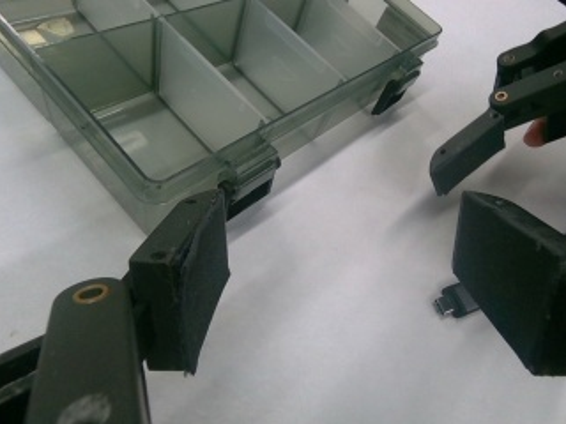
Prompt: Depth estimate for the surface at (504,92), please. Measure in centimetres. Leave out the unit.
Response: 16.5

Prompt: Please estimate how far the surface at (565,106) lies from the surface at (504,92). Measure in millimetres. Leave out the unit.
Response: 27

